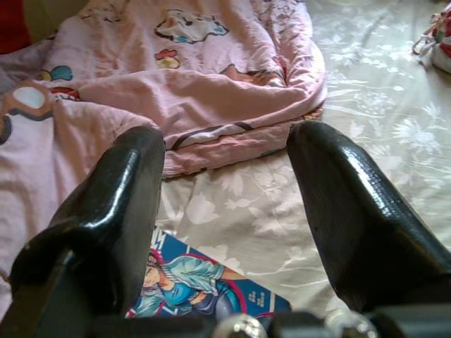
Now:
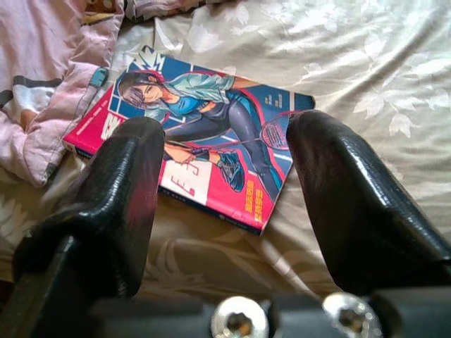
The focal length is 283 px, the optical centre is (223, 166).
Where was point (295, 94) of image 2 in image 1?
[276, 296]
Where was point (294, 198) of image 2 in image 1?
out of view
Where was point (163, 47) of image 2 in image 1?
[165, 216]
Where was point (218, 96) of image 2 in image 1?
[208, 286]
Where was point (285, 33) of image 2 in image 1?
[272, 211]
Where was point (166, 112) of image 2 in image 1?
[161, 300]
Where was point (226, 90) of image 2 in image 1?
[216, 280]
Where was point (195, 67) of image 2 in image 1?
[191, 249]
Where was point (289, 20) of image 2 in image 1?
[277, 196]
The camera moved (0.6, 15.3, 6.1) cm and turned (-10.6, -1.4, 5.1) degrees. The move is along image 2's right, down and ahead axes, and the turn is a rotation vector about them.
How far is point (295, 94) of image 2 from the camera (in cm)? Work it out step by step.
In image 1: (276, 296)
Lens distortion: small
Corrected for the turn = (276, 296) rotated by (10.6, 1.4, -5.1) degrees = (288, 232)
Parallax in y = 232 − 94 = 138 px
Pixels from centre = 232 − 166 = 66 px
Depth = (focal length × move down − pixels from centre × move ahead) / parallax = (283 × 15.3 − 66 × 6.1) / 138 = (4329.9 − 402.6) / 138 = 3927.3 / 138 = 28.5 cm
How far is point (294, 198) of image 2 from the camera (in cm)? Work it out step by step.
In image 1: out of view, so can't triangulate
Depth by eye ≈ 25.0 cm
